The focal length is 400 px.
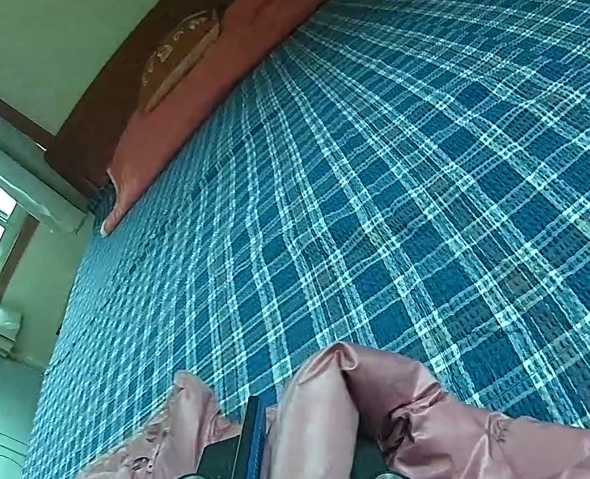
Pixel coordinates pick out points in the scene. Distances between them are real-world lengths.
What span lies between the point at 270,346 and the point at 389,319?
0.096 metres

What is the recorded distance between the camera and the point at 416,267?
214 mm

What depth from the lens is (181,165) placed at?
35.28 inches

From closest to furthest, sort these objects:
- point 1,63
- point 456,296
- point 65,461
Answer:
point 456,296 → point 65,461 → point 1,63

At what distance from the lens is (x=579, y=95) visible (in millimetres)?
188

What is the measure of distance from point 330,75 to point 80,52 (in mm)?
1314

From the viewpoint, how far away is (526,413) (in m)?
0.125

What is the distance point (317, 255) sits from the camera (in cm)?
28.7

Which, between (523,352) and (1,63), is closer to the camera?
(523,352)

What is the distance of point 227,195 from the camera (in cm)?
50.9

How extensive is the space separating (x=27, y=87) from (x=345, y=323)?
175.3 cm

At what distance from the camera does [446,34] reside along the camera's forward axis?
35.3cm

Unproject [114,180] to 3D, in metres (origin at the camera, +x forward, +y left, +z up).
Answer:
(1.394, 0.670, 0.243)

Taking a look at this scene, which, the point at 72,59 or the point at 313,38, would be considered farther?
the point at 72,59

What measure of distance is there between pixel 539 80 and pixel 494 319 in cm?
17.8

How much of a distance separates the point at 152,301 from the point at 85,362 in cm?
25.1

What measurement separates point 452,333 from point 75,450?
52.3 cm

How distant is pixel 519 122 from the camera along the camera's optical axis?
215 millimetres

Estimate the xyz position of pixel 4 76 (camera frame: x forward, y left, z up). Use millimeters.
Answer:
(1277, 1212, 763)

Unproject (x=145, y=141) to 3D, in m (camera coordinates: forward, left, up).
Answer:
(1.120, 0.440, 0.305)

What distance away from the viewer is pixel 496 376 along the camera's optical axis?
0.145 metres

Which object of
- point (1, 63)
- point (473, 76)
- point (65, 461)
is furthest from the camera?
point (1, 63)

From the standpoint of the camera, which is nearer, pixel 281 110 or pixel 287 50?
pixel 281 110
